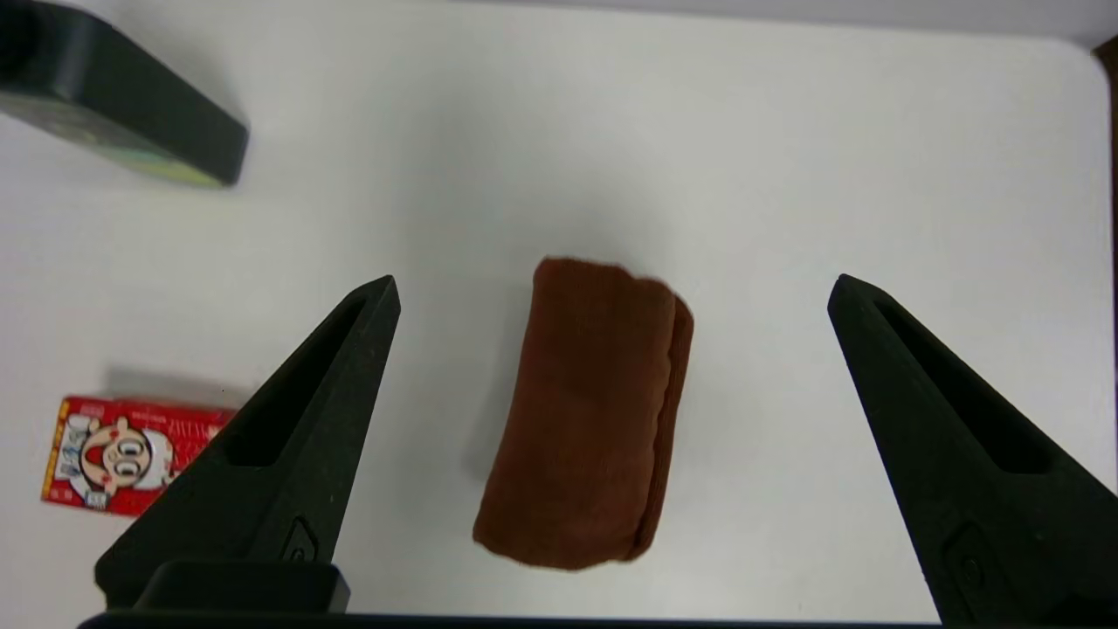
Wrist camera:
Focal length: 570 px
I'm curious how wide the towel is.
A: 35 millimetres
B: 74 millimetres
C: 156 millimetres
B
So how far away from us is the towel in this picture?
A: 226 millimetres
B: 64 millimetres
C: 120 millimetres
A
Can u tell how long the towel is
A: 13 millimetres
B: 59 millimetres
C: 125 millimetres
D: 28 millimetres
C
